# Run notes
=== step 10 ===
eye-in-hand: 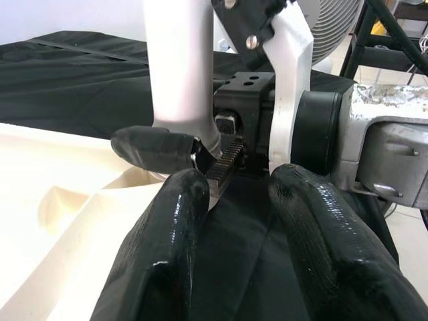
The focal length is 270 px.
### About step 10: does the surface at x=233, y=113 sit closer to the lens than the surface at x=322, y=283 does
no

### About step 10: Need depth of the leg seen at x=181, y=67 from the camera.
15.1 centimetres

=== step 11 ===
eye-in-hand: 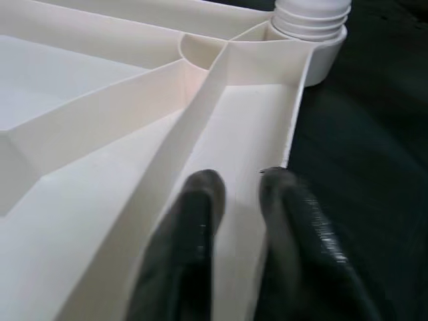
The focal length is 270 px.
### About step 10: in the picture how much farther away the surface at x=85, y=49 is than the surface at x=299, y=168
46.0 centimetres

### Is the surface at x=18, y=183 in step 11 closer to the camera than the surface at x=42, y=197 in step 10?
yes

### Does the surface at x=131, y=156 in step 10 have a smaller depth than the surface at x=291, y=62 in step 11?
yes

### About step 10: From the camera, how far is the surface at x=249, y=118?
14.3 centimetres

